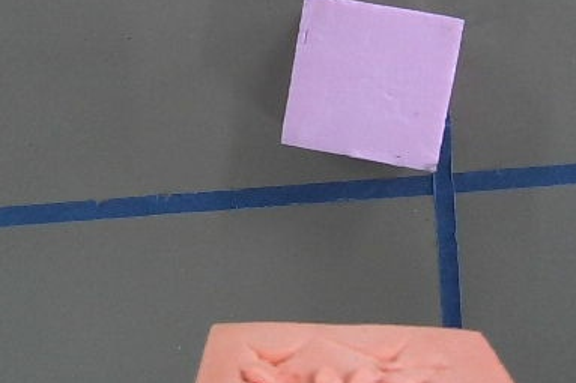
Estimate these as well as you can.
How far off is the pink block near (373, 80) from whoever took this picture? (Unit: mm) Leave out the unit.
269
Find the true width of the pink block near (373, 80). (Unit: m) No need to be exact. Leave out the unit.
0.06
